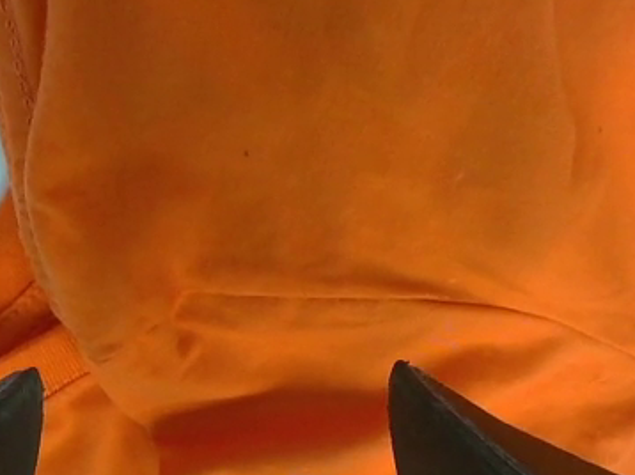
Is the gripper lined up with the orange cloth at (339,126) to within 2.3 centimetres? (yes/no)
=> No
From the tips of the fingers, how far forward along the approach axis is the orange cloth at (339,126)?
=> 39 millimetres
